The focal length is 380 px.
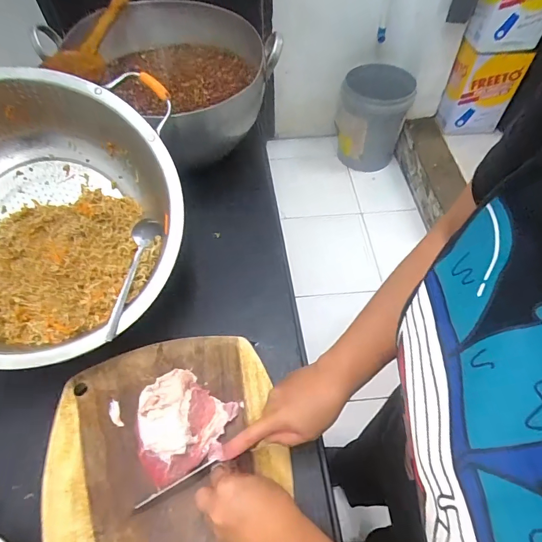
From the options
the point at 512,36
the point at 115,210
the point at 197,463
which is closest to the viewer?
the point at 197,463

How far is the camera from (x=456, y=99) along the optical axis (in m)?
1.516

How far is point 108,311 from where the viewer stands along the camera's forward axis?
1.679ft

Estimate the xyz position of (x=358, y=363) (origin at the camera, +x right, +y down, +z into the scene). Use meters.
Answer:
(0.091, 0.097, 0.399)

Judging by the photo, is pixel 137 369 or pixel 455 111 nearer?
pixel 137 369

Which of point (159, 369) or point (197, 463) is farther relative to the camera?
point (159, 369)

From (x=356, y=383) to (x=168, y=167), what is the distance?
1.192ft

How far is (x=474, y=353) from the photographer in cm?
20.4

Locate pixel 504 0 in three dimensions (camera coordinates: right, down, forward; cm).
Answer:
(80.9, -93.7, 132.2)

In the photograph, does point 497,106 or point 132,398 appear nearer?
point 132,398

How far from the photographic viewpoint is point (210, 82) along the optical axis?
754 millimetres

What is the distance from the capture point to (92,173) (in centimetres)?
60.4

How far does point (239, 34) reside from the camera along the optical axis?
799mm

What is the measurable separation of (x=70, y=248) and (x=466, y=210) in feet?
1.642

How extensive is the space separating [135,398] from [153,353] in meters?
0.063

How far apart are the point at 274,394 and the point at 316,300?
0.951 m

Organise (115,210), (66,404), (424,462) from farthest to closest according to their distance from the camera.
(115,210) > (66,404) > (424,462)

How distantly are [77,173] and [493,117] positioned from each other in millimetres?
1581

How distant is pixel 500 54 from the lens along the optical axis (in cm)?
142.1

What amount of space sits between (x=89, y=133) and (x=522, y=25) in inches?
61.80

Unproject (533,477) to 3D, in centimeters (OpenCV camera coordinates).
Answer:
(10.8, 8.5, 15.7)

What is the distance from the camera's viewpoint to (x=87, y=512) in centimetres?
43.1

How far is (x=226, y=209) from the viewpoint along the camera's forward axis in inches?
27.83
